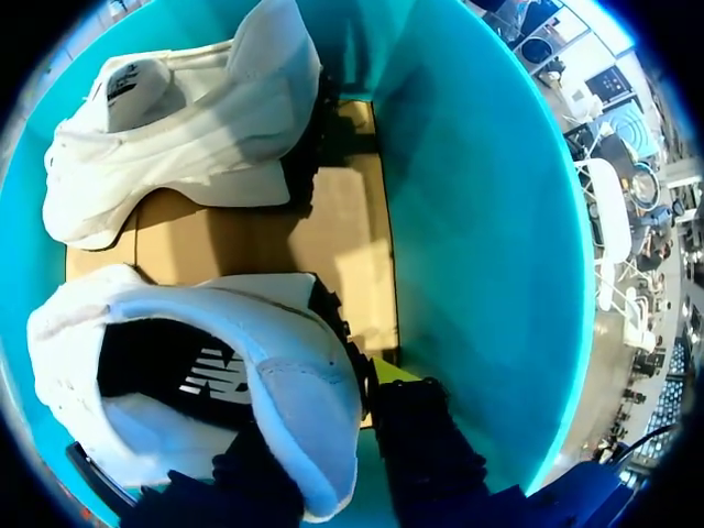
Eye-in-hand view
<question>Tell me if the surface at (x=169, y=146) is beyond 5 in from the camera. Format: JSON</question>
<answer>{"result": false}</answer>
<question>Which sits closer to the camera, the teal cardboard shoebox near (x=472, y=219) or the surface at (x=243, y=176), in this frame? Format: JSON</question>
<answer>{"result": "teal cardboard shoebox near (x=472, y=219)"}</answer>
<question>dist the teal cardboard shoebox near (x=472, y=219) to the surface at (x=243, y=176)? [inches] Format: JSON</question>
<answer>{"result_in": 4.8}</answer>
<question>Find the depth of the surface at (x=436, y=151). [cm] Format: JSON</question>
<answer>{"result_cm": 9.9}</answer>
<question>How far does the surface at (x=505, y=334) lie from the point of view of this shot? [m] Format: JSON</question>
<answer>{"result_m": 0.067}</answer>
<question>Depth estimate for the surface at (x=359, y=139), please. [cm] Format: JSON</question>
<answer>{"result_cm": 16.9}</answer>
